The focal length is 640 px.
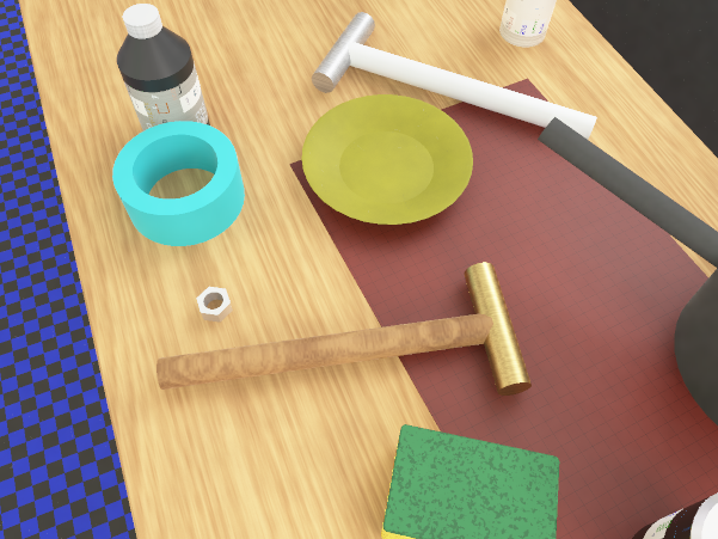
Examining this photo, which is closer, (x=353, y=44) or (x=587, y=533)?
(x=587, y=533)

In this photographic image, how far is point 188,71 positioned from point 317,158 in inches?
5.61

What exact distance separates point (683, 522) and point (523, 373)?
15.2 cm

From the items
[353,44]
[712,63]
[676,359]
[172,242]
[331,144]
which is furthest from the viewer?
[712,63]

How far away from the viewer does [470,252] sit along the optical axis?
1.910 feet

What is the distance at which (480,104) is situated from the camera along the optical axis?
66.7 centimetres

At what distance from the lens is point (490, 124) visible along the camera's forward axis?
0.666m

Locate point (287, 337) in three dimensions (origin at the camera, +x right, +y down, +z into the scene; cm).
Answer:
(-6.1, 5.7, 53.7)

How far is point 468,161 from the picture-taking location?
0.613 m

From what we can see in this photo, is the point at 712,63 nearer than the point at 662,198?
No

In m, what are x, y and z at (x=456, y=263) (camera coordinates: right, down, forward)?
(0.089, -0.005, 0.576)

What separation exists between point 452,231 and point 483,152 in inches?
4.16

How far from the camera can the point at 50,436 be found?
123.3cm

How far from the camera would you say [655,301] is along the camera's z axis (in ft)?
1.830

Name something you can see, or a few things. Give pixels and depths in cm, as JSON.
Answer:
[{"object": "plate", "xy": [387, 159], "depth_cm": 63.4}, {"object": "hammer", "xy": [436, 80], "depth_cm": 67.0}]

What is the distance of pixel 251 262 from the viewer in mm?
575

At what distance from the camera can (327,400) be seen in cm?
50.8

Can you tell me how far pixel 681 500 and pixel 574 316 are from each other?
16.0cm
